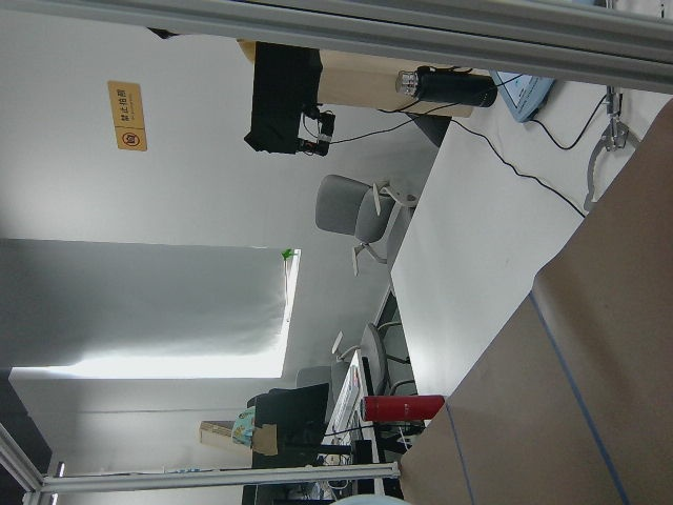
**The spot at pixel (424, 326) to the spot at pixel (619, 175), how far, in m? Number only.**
0.94

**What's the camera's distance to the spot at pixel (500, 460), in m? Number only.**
0.85

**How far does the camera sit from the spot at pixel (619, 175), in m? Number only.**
0.60

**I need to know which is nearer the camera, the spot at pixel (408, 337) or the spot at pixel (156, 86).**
spot at pixel (408, 337)

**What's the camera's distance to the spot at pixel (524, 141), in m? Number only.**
0.99

